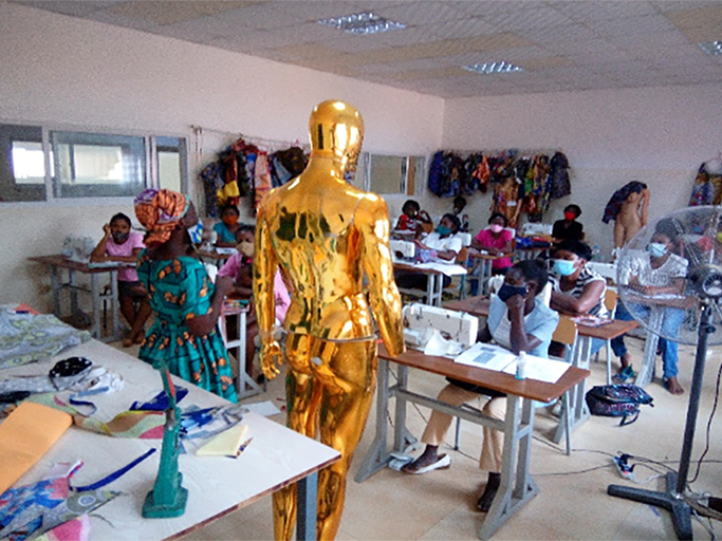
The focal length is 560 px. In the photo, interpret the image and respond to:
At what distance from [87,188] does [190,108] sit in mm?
1426

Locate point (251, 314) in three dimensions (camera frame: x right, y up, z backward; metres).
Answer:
(-0.78, -0.31, -3.96)

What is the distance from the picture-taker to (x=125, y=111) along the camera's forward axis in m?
5.65

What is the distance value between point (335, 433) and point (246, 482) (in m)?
0.61

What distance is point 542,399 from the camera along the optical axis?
2.18 metres

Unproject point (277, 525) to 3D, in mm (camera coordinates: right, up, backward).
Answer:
(-306, -936, -2040)

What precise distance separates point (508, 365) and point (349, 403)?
931mm

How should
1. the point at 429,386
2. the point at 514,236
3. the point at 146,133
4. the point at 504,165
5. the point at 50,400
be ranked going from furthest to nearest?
the point at 504,165, the point at 514,236, the point at 146,133, the point at 429,386, the point at 50,400

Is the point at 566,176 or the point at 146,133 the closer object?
the point at 146,133

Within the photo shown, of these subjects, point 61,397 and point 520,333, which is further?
point 520,333

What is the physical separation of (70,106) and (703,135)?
775 cm

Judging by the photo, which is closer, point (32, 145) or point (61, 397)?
point (61, 397)

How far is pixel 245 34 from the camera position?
5.61 metres

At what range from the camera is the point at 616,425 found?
3.63 m

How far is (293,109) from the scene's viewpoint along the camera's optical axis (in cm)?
729

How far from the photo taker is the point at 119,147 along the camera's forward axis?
5.83 metres

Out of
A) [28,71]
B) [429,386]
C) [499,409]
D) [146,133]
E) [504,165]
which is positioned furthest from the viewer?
[504,165]

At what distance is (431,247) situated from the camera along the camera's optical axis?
20.0ft

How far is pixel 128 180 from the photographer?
6003mm

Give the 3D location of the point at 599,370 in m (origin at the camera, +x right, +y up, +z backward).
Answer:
(2.01, -0.84, -4.73)

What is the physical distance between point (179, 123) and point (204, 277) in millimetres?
4448

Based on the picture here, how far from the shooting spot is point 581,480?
2941 mm

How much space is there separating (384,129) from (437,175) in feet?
4.81
